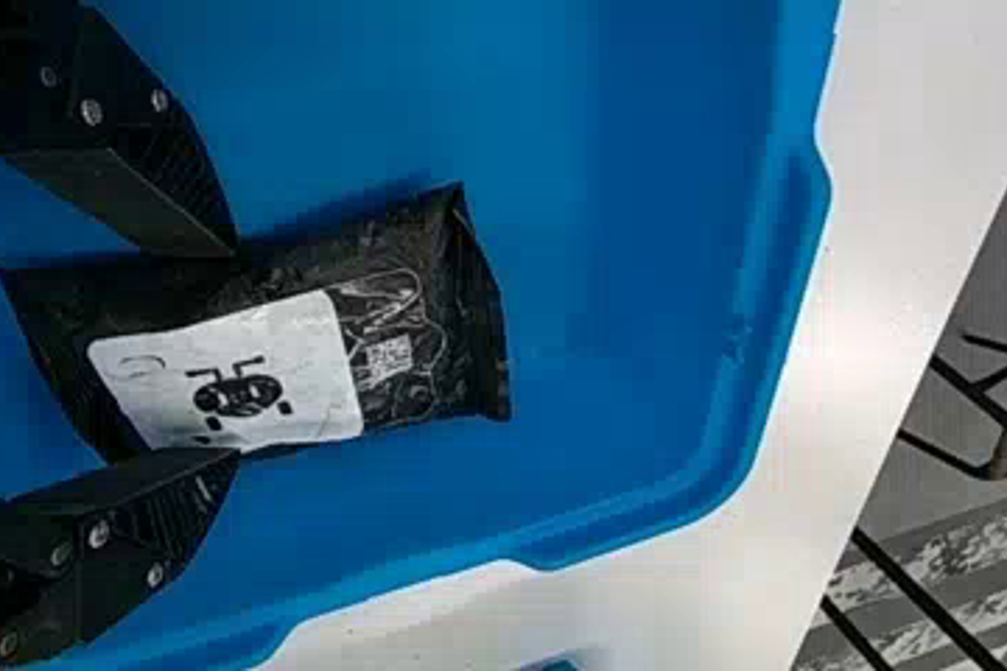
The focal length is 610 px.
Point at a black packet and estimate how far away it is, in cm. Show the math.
Position in the image: (311, 342)
Endpoints: (50, 381), (498, 298)
Size in pixels = √((498 - 50)² + (381 - 298)²) = 456 px
True size ≈ 13.7 cm
Depth = focal length · true size / size in pixels = 610 · 13.7 / 456 = 18.3 cm
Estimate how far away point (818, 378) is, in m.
0.313
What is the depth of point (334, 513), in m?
0.206
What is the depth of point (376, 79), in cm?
17.5
